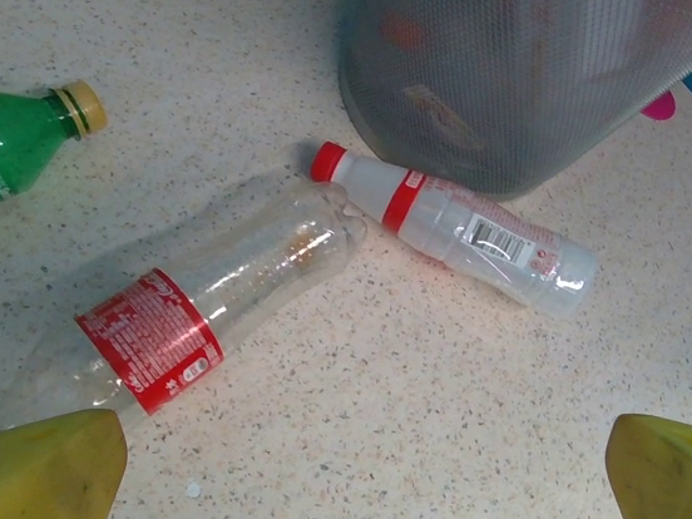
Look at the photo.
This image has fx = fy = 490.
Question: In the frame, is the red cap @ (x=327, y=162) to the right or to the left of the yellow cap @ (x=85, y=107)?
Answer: right

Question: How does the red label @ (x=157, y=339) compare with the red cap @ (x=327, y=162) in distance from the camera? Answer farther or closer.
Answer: closer

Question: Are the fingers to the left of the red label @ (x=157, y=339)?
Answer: no

